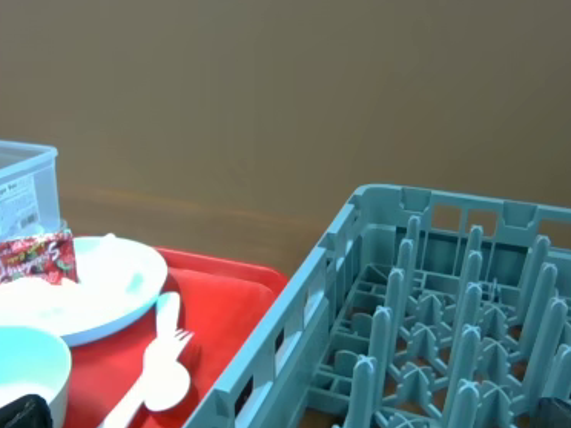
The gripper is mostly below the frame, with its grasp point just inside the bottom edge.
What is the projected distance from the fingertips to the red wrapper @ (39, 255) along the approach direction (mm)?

About 324 mm, forward only.

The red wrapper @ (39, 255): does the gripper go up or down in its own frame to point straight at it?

Go down.

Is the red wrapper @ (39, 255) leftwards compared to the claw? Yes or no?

yes

